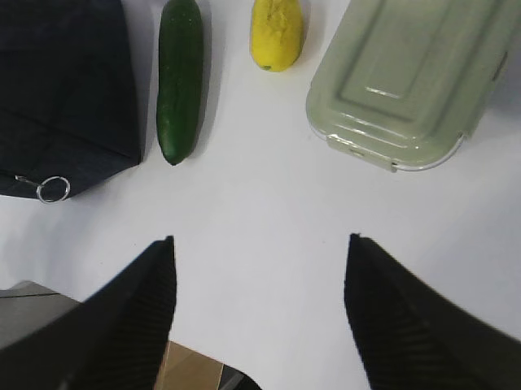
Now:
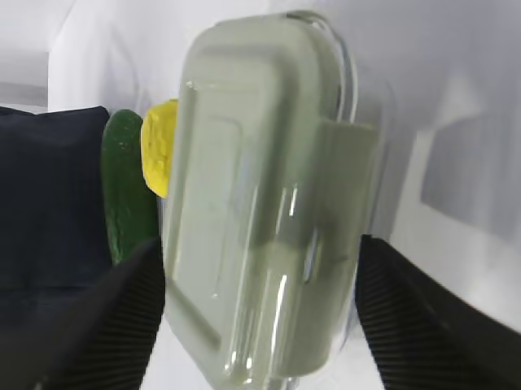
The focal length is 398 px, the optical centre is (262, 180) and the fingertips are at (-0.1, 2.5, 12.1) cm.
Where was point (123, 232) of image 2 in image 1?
[181, 95]
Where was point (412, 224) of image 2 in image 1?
out of view
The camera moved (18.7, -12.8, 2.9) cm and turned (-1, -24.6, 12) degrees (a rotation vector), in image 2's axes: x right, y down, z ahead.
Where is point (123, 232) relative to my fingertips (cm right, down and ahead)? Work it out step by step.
Same point in image 1: (181, 95)
Lens distortion: small
With the camera's turn undone = (181, 95) rotated by (1, 24.6, -12) degrees = (336, 89)
Parallax in x = 336 - 123 = 213 px
Pixels from centre = 336 - 262 = 74 px
Depth = (focal length × move right - pixels from centre × move ahead) / parallax = (398 × 18.7 - 74 × 2.9) / 213 = (7442.6 - 214.6) / 213 = 7228 / 213 = 33.9 cm
Right of the camera = (x - centre x) × depth / focal length = (123 - 262) × 33.9 / 398 = -11.8 cm
Down from the camera = (y - centre y) × depth / focal length = (232 - 180) × 33.9 / 398 = 4.4 cm
Offset = (right, down, depth) - fingertips = (-11.8, 4.4, 33.9) - (-0.1, 2.5, 12.1) = (-11.7, 1.9, 21.8) cm
Between the fingers? no
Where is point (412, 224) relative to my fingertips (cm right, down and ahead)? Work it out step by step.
Same point in image 1: out of view, so can't triangulate
Depth by eye ≈ 15.1 cm
Right of the camera = (x - centre x) × depth / focal length = (412 - 262) × 15.1 / 398 = 5.7 cm
Down from the camera = (y - centre y) × depth / focal length = (224 - 180) × 15.1 / 398 = 1.7 cm
Offset = (right, down, depth) - fingertips = (5.7, 1.7, 15.1) - (-0.1, 2.5, 12.1) = (5.8, -0.8, 3.0) cm
Between the fingers? no
